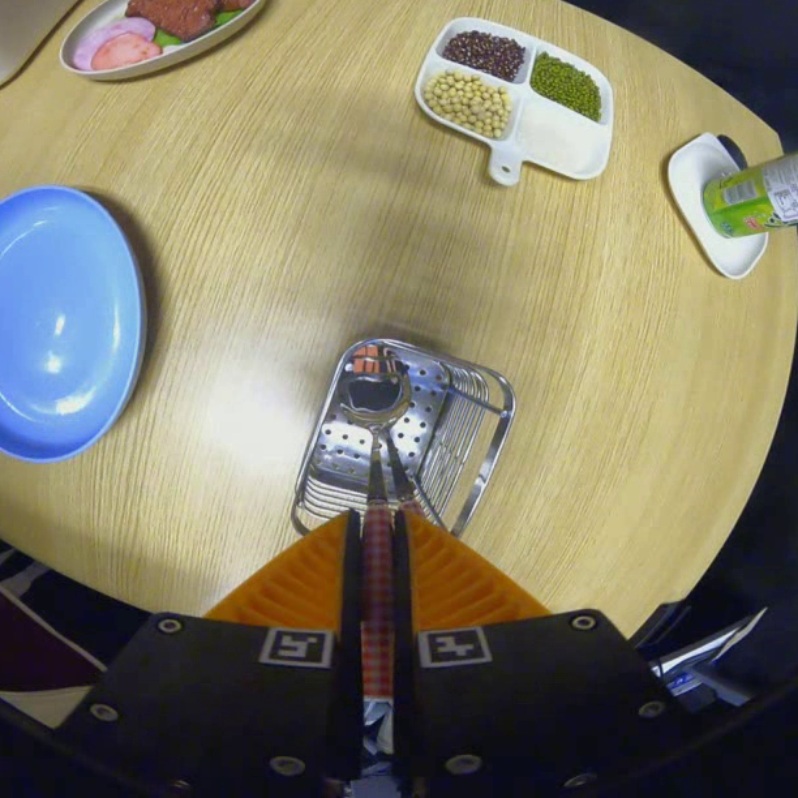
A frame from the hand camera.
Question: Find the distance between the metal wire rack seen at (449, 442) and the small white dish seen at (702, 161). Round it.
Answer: approx. 38 centimetres

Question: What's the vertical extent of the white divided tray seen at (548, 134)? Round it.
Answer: approx. 2 centimetres

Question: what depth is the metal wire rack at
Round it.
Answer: approx. 26 centimetres

